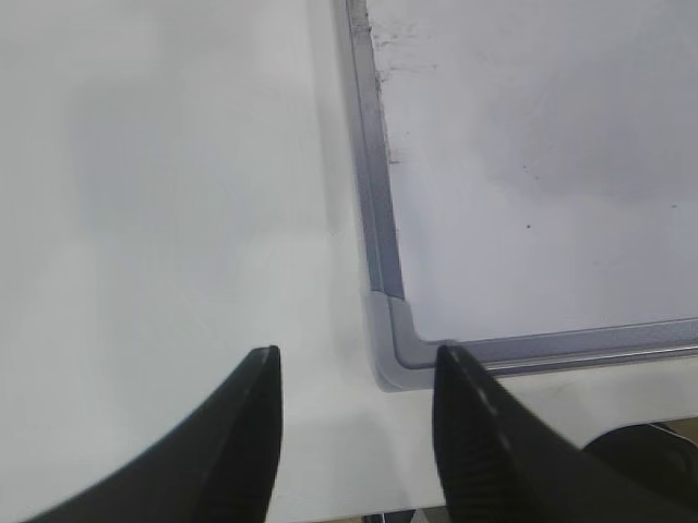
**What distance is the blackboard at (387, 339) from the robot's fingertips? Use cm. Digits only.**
14.0

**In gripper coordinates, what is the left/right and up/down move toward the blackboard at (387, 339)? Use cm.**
right 1.5; down 6.0

